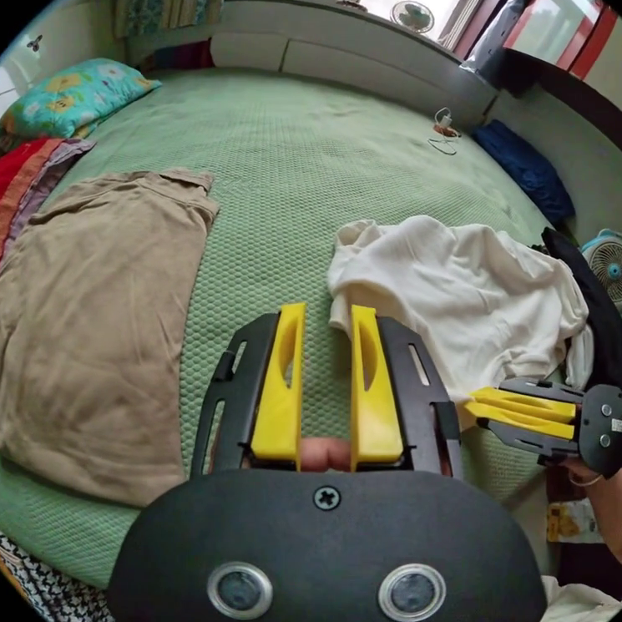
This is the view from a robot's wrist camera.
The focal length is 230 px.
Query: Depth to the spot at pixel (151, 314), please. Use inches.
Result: The camera is 9 in from the spot at pixel (151, 314).
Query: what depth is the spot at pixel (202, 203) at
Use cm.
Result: The spot at pixel (202, 203) sits about 30 cm away.
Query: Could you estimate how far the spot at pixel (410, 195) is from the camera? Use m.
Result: I'd estimate 0.47 m.
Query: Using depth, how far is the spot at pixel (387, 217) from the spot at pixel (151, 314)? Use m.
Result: approx 0.40 m
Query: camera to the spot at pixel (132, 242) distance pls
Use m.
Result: It's 0.24 m away.
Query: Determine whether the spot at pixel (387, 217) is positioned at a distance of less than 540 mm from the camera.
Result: Yep
